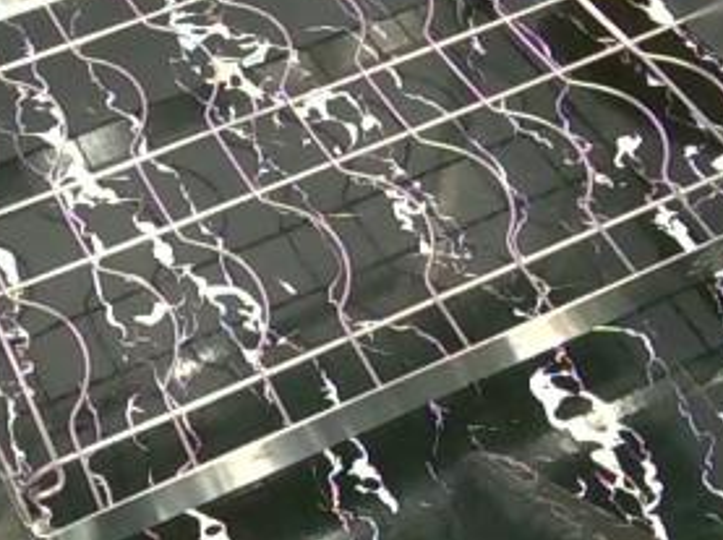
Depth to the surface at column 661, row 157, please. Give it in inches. 21 inches.
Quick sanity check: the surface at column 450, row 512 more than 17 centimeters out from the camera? Yes.
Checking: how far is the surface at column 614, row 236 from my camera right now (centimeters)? 50 centimeters.
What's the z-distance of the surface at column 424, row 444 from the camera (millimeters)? 429 millimeters.
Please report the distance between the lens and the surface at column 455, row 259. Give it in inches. 19 inches.
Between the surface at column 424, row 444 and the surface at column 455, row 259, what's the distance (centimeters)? 10 centimeters.
